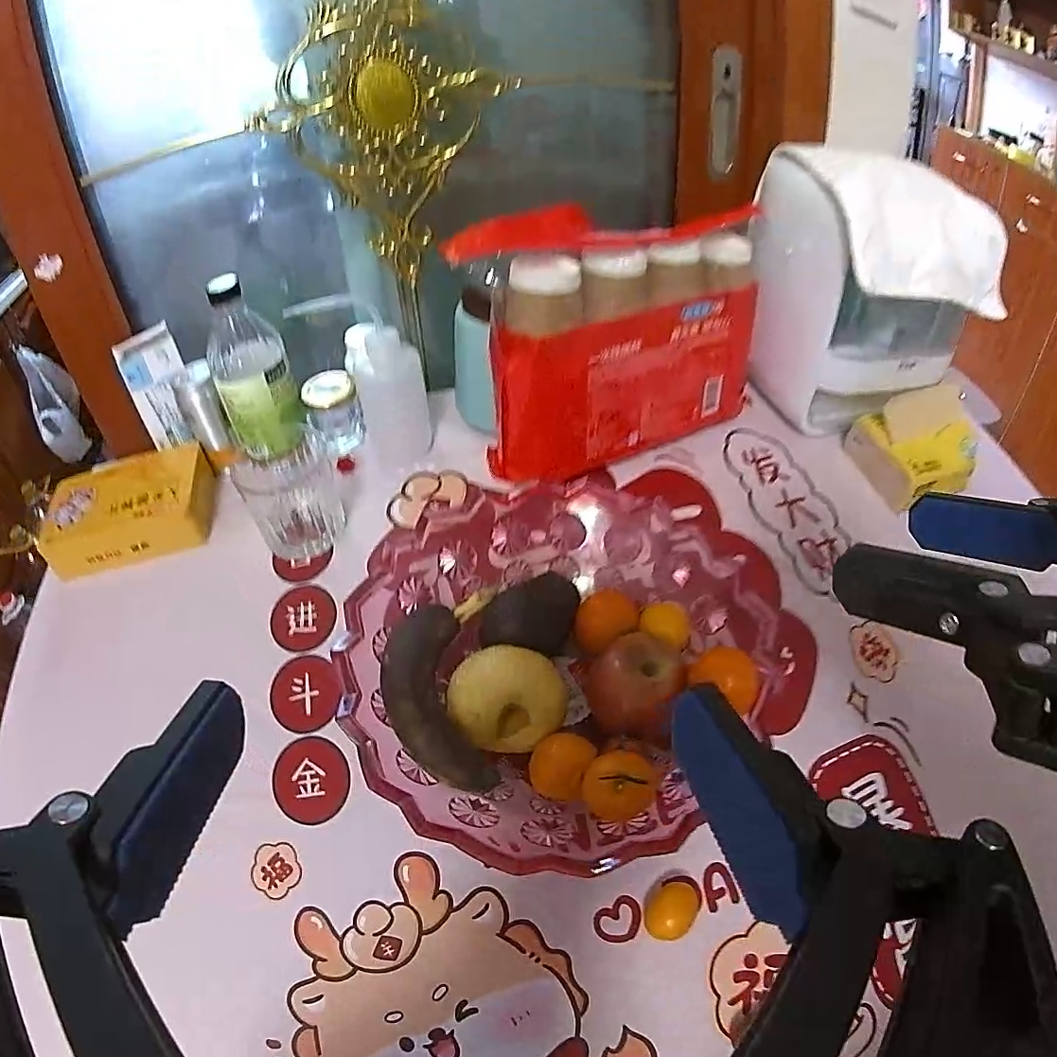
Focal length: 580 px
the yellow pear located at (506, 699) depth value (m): 0.321
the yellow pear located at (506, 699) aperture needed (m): 0.068
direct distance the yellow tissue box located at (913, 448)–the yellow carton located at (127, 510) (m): 0.757
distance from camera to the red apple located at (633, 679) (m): 0.320
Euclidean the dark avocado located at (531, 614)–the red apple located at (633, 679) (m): 0.081
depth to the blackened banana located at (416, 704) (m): 0.323
